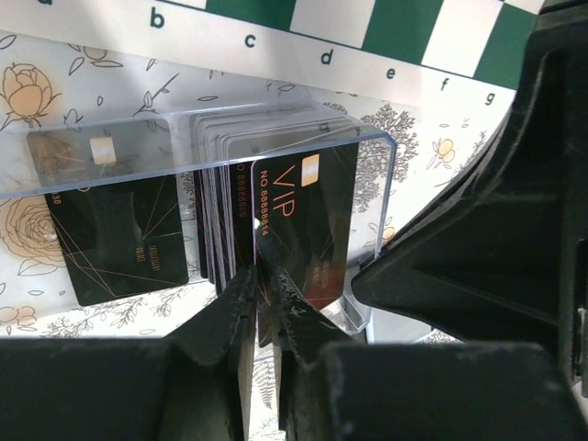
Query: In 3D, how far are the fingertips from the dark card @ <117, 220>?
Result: 74 mm
